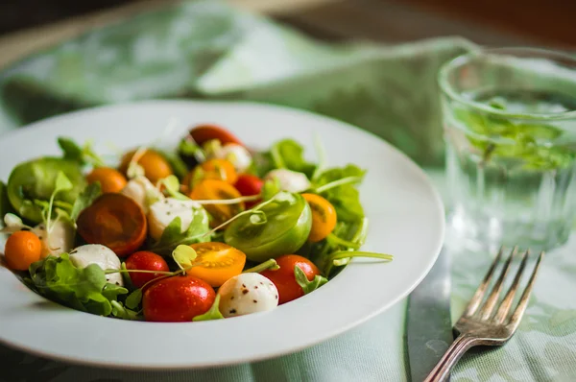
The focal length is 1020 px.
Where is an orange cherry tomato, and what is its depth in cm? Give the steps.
Position in the image: (113, 224)
Endpoints: (80, 215), (146, 231)
Size in the image = √((146 - 80)² + (231 - 215)²) = 68 px
Actual size ≈ 3.4 cm
Distance from the camera = focal length · actual size / size in the image = 1020 · 3.4 / 68 = 51.0 cm
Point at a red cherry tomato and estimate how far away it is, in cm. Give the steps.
Position in the image: (177, 299)
Endpoints: (142, 306), (215, 293)
Size in the image = √((215 - 142)² + (306 - 293)²) = 74 px
Actual size ≈ 3.3 cm
Distance from the camera = focal length · actual size / size in the image = 1020 · 3.3 / 74 = 45.5 cm
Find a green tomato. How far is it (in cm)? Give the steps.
Position in the image: (274, 228)
Endpoints: (228, 245), (311, 211)
Size in the image = √((311 - 228)² + (245 - 211)²) = 90 px
Actual size ≈ 4.4 cm
Distance from the camera = focal length · actual size / size in the image = 1020 · 4.4 / 90 = 49.9 cm
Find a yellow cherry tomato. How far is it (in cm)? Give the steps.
Position in the image: (217, 262)
Endpoints: (194, 262), (245, 262)
Size in the image = 245 - 194 = 51 px
Actual size ≈ 2.4 cm
Distance from the camera = focal length · actual size / size in the image = 1020 · 2.4 / 51 = 48.0 cm
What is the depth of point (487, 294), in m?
0.514
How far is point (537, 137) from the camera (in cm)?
55.4
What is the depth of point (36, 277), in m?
0.466
